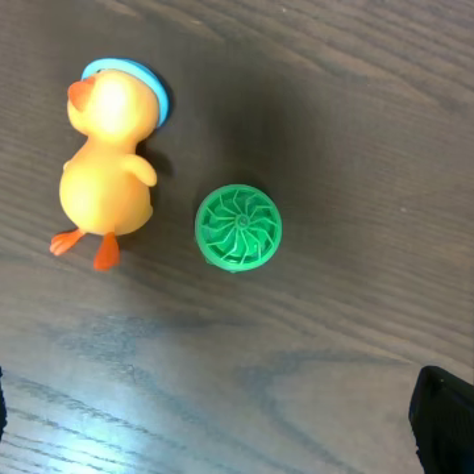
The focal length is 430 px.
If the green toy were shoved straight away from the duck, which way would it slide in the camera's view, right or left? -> Right.
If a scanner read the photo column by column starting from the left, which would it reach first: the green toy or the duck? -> The duck.
